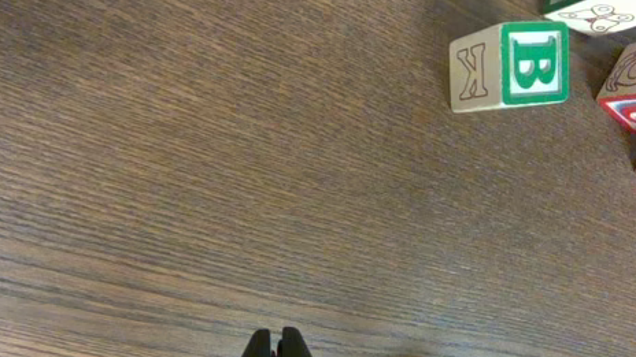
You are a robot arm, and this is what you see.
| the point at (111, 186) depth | 15.6 cm |
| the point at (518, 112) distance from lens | 20.9 cm |
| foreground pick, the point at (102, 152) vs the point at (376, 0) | the point at (102, 152) |
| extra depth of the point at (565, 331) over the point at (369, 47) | 4.1 cm |
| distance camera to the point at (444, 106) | 19.7 cm |
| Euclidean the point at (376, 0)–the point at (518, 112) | 8.3 cm |
